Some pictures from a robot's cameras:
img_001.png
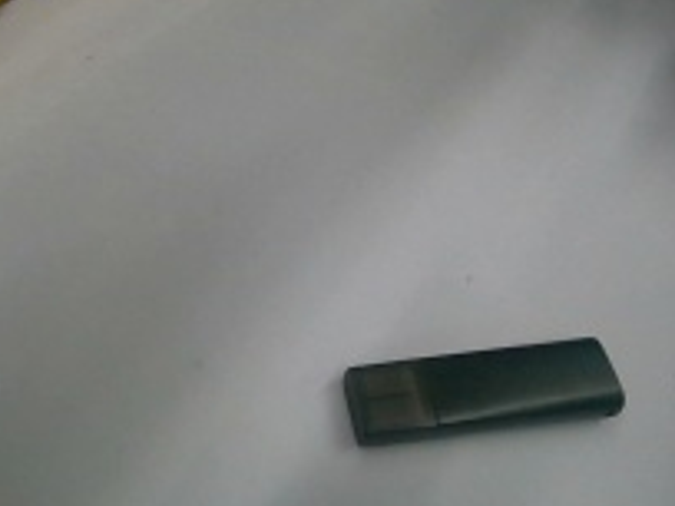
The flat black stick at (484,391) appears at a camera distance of 16 centimetres.
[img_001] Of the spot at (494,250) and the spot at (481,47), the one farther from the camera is the spot at (481,47).
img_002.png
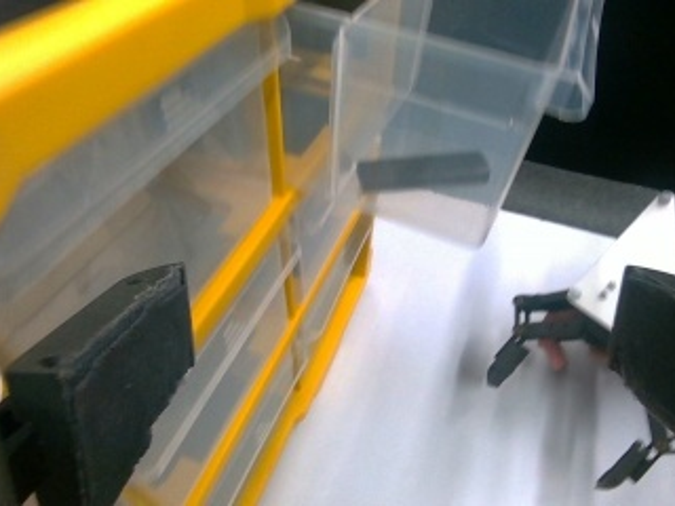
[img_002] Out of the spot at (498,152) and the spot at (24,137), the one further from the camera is the spot at (498,152).
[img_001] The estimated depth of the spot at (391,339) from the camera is 18 centimetres.
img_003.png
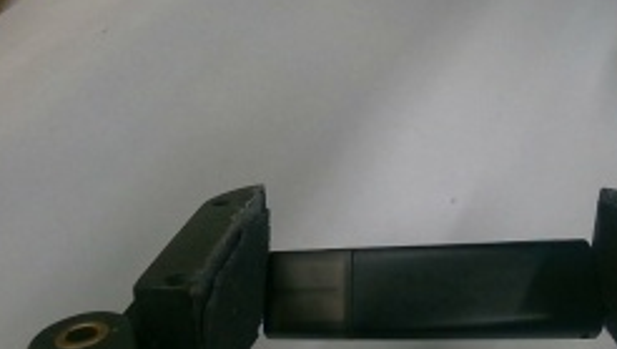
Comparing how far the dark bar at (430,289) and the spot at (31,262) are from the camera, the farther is the spot at (31,262).
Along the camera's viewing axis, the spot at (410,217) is 15 centimetres out.
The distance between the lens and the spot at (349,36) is 20 centimetres.
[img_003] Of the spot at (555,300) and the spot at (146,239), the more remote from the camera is the spot at (146,239).
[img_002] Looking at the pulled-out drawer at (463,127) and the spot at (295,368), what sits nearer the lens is the pulled-out drawer at (463,127).
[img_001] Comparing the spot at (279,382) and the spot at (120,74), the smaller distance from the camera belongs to the spot at (279,382).
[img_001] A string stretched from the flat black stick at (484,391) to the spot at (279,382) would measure 5 centimetres.
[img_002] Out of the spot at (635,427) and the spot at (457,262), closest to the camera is the spot at (635,427).
